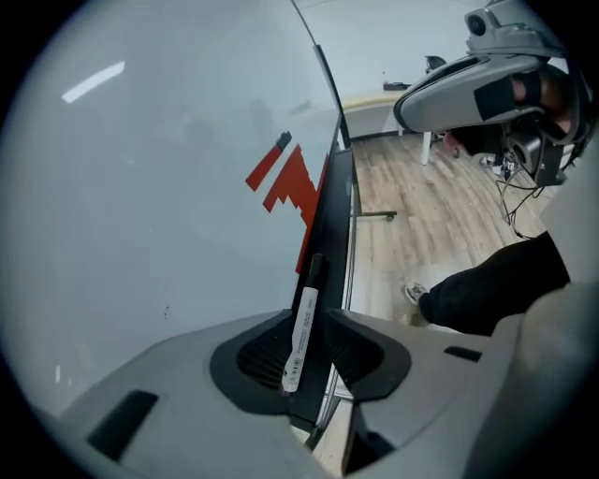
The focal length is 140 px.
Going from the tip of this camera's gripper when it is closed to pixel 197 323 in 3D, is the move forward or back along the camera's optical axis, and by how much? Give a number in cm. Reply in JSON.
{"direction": "back", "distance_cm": 5.0}

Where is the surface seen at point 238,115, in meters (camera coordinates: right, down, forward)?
(-0.047, -0.092, 0.079)

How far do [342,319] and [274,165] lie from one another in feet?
0.444

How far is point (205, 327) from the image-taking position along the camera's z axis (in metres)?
0.063

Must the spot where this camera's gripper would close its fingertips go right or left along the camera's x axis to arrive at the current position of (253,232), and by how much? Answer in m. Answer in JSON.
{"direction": "left", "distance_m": 0.043}

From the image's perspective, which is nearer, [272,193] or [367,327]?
[367,327]

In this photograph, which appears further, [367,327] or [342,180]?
[342,180]

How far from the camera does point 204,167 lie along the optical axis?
64 millimetres

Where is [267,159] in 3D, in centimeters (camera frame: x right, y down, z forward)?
(-3.0, -6.9, 11.0)

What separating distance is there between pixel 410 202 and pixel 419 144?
1.265 metres

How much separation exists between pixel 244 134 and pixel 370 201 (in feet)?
4.441

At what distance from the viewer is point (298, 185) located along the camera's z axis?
0.155 meters

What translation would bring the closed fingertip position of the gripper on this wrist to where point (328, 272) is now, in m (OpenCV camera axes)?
(0.022, -0.016, 0.046)

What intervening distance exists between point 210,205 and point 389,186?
1.563 metres

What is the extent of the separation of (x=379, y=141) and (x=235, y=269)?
2532 mm

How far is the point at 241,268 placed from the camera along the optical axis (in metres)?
0.089

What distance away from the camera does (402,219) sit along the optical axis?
1002 millimetres

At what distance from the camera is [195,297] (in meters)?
0.060

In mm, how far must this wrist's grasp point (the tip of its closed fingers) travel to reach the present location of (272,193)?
100

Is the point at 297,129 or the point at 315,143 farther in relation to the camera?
the point at 315,143

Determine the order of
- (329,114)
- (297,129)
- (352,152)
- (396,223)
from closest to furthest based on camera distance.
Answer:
1. (297,129)
2. (352,152)
3. (329,114)
4. (396,223)

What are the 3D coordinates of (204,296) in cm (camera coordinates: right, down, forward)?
(-5.3, 3.1, 6.5)

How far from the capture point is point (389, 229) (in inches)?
39.65

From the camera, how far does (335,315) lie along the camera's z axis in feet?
0.299

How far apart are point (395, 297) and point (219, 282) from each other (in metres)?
0.999

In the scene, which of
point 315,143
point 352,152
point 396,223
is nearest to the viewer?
point 315,143

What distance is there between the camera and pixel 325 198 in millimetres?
216
